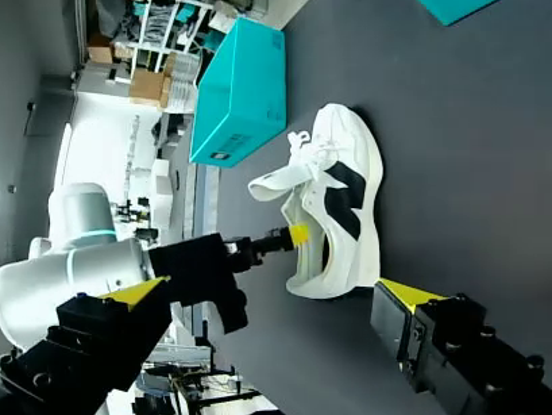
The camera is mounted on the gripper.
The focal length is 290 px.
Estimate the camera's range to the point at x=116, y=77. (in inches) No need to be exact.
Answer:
166
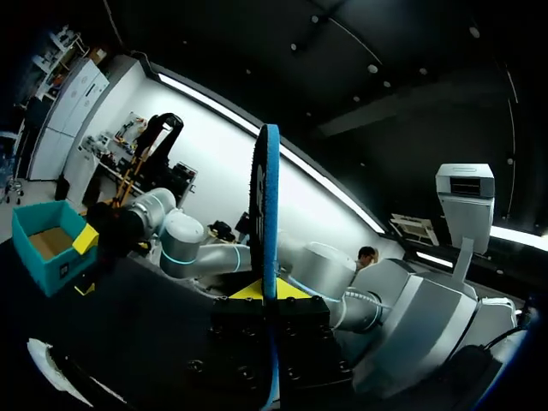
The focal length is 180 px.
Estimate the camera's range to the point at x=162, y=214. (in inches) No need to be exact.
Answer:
15
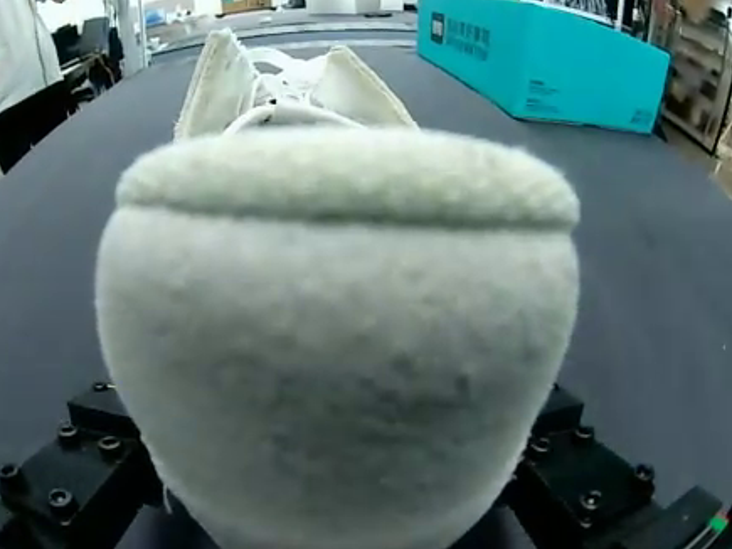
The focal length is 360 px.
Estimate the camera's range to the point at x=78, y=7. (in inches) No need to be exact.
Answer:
89
